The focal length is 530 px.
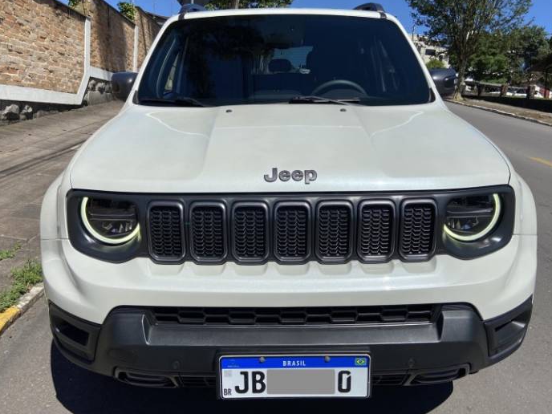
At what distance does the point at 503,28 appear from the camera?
34768mm

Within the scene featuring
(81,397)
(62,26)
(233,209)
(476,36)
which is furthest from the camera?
(476,36)

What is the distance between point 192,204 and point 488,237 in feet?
3.86

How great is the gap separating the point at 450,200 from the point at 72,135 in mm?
9238

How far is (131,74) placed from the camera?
362 centimetres

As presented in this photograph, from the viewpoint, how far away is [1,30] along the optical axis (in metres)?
9.58

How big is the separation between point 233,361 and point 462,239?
1.02 metres

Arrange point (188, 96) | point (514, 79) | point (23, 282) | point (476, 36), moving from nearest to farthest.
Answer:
point (188, 96) < point (23, 282) < point (476, 36) < point (514, 79)

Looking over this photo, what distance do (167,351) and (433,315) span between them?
3.34 ft

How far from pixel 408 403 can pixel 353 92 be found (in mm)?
1826

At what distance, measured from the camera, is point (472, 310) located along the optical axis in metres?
2.03

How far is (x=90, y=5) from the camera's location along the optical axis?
45.9 feet

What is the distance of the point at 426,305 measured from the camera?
79.6 inches

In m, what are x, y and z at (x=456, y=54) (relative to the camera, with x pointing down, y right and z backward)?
(-11.20, 13.27, -39.15)

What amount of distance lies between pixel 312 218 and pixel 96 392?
1.59 m

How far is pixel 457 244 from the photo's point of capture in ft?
6.91

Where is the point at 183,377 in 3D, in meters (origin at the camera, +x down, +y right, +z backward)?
(0.66, -0.36, -2.07)

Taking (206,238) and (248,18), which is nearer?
(206,238)

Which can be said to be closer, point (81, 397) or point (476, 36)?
point (81, 397)

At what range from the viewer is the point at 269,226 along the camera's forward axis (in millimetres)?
2029

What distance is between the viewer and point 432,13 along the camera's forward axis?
36430 millimetres

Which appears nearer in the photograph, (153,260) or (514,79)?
(153,260)

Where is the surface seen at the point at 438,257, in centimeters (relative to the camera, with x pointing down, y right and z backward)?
(20, 64, -208)
